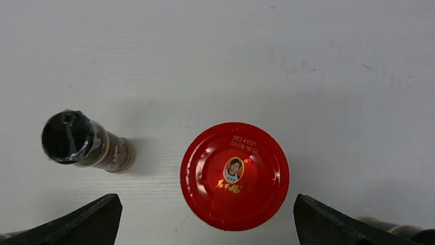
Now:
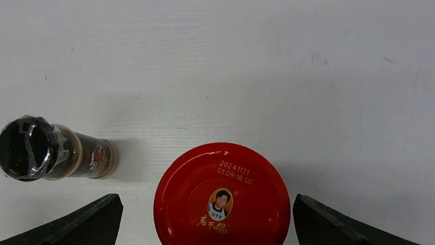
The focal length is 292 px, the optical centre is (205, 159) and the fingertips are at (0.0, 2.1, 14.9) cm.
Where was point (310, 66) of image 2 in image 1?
[301, 72]
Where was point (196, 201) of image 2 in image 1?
[214, 168]
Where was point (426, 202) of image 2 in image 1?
[406, 188]
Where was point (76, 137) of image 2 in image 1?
[104, 131]
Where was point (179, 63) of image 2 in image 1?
[189, 72]
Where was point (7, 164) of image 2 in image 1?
[51, 149]
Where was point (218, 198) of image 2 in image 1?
[232, 165]
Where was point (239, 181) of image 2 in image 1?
[248, 152]
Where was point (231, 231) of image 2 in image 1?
[243, 191]
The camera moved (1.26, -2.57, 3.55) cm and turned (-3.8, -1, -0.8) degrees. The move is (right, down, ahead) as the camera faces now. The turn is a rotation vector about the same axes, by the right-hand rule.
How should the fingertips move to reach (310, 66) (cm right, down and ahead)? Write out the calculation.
Same point in image 1: (301, 72)
Lens distortion: small, but the shift is too small to rely on once the turn is undone
Depth by eye ~ 26.7 cm
Right of the camera ~ 9.7 cm
Down from the camera ~ -8.7 cm
Offset = (right, down, depth) - fingertips = (9.7, -8.7, 26.7) - (0.0, 2.1, 14.9) = (9.7, -10.8, 11.8) cm
Between the fingers? no
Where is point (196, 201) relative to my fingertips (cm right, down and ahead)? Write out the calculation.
Same point in image 1: (214, 168)
Lens distortion: small
With the camera's turn undone = (214, 168) rotated by (3.8, 1, 0.8) degrees = (219, 149)
Parallax in y = 149 - 201 = -52 px
Pixels from centre = 149 - 159 = -10 px
Depth = (focal length * move down - pixels from centre * move ahead) / parallax = (292 * (-2.57) - (-10) * 3.55) / (-52) = (-750.44 - (-35.5)) / (-52) = -714.94 / (-52) = 13.7 cm
Right of the camera = (x - centre x) * depth / focal length = (196 - 205) * 13.7 / 292 = -0.4 cm
Down from the camera = (y - centre y) * depth / focal length = (201 - 159) * 13.7 / 292 = 2.0 cm
Offset = (right, down, depth) - fingertips = (-0.4, 2.0, 13.7) - (0.0, 2.1, 14.9) = (-0.4, -0.1, -1.2) cm
Between the fingers? maybe
